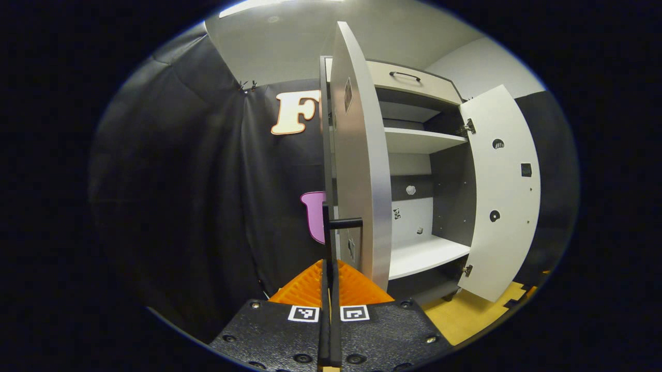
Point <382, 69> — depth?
About 14.2in.
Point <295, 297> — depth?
About 2.9in.
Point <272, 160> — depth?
About 28.2in.
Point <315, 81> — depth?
About 28.2in.
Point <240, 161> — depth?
About 27.5in.
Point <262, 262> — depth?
About 28.4in.
